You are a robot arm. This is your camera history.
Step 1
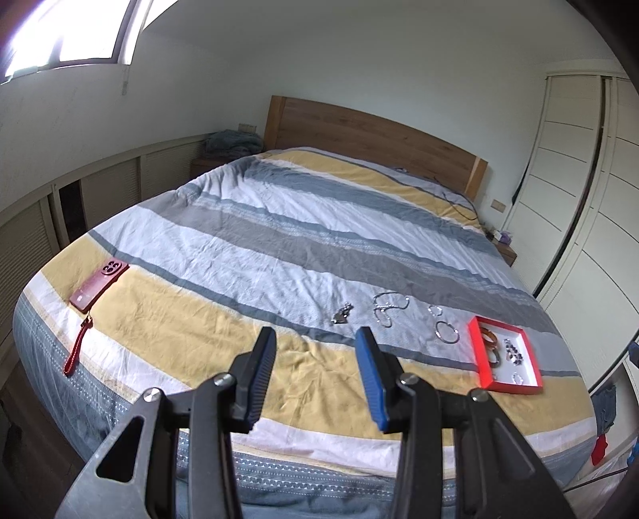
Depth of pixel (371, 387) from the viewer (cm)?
8.2

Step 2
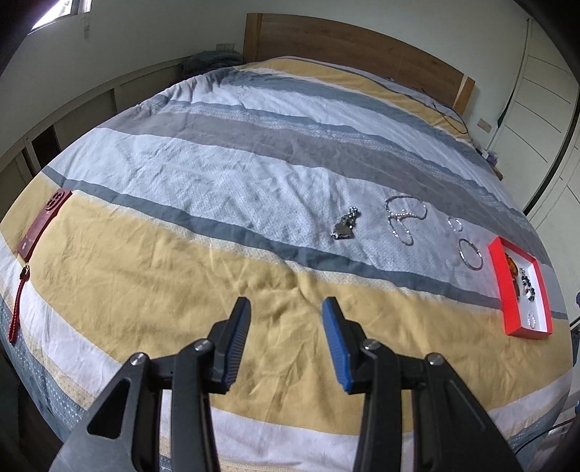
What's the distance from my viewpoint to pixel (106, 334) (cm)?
15.5

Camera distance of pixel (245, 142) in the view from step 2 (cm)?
40.5

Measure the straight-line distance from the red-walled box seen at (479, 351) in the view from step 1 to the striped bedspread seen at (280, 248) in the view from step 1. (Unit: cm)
56.8

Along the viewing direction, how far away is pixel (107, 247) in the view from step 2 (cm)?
21.0

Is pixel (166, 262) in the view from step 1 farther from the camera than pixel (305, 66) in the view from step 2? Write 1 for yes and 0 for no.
0

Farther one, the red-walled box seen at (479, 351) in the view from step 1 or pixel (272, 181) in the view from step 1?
pixel (272, 181) in the view from step 1

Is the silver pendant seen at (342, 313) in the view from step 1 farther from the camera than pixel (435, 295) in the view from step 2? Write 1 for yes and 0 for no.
1

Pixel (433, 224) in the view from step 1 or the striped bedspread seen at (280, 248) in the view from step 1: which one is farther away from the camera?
pixel (433, 224) in the view from step 1

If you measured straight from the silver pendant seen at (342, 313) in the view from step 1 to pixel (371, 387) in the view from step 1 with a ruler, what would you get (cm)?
41.3

